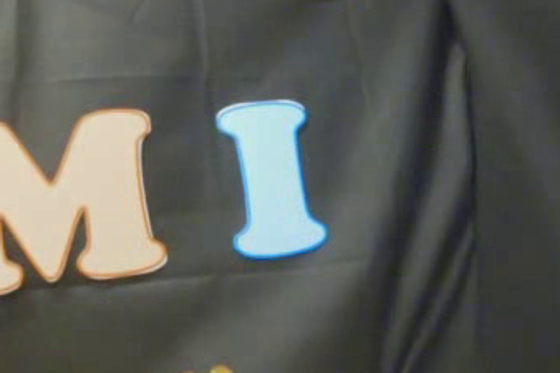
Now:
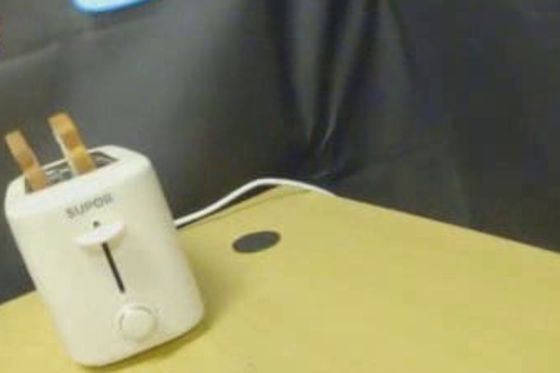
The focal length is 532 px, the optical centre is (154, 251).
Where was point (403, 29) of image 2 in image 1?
[469, 300]
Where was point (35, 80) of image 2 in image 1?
[187, 301]
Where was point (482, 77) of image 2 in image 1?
[517, 352]
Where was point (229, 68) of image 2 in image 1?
[334, 323]
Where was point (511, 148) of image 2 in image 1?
out of view
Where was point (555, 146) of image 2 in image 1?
out of view
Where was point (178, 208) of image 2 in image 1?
out of view
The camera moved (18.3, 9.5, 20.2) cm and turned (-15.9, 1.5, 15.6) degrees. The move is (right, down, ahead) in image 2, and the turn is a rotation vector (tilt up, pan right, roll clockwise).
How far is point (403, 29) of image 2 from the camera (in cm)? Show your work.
In image 1: (469, 300)
Lens distortion: too large to triangulate
Depth by eye ≈ 74.9 cm
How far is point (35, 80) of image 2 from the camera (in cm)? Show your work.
In image 1: (187, 301)
Lens distortion: too large to triangulate
Depth by eye ≈ 67.2 cm
